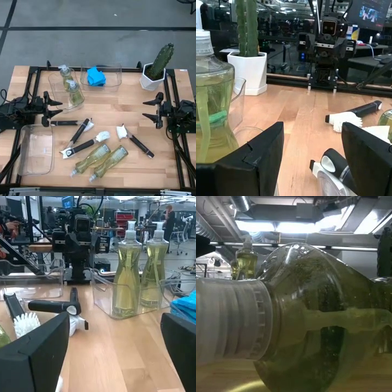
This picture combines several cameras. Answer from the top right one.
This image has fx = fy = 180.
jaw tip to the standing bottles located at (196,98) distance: 10.1 centimetres
